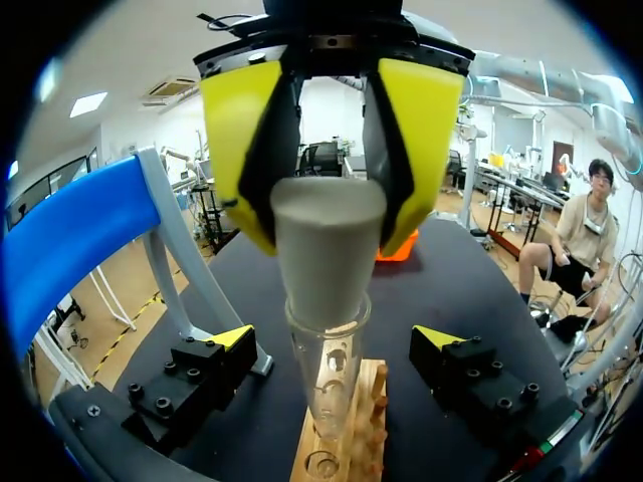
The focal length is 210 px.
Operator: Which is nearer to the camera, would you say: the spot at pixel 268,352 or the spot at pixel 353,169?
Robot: the spot at pixel 268,352
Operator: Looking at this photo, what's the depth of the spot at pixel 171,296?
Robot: 225 mm
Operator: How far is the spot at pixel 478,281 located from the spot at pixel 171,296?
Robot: 534 mm
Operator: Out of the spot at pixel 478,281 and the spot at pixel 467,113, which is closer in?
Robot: the spot at pixel 478,281
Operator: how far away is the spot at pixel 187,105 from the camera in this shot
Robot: 3263 mm
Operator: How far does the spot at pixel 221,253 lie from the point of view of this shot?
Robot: 501 mm
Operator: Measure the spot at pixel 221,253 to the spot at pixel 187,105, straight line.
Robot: 5390 mm
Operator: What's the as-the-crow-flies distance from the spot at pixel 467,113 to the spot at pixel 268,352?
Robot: 2507 mm
